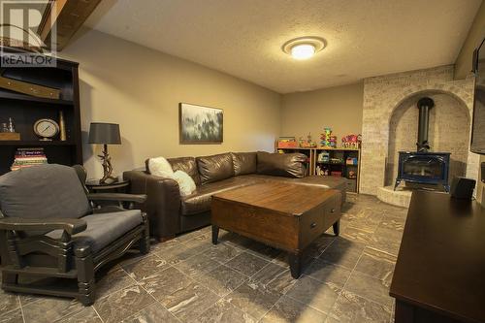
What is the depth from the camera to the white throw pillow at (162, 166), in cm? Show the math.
Edges: (148, 168), (172, 168)
Real size across the line of sight ≈ 29.6 cm
Size in pixels = 172 - 148 = 24 px
Focal length ≈ 220 px
Distance = focal length × real size / size in pixels = 220 × 29.6 / 24 = 271.3 cm
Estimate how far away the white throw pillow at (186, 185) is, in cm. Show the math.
Edges: (177, 170), (189, 195)
Real size across the line of sight ≈ 33.9 cm
Size in pixels = √((189 - 177)² + (195 - 170)²) = 28 px
Distance = focal length × real size / size in pixels = 220 × 33.9 / 28 = 266.4 cm
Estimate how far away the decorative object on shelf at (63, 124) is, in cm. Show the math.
Edges: (61, 110), (63, 141)
Real size across the line of sight ≈ 32.6 cm
Size in pixels = √((63 - 61)² + (141 - 110)²) = 31 px
Distance = focal length × real size / size in pixels = 220 × 32.6 / 31 = 231.4 cm
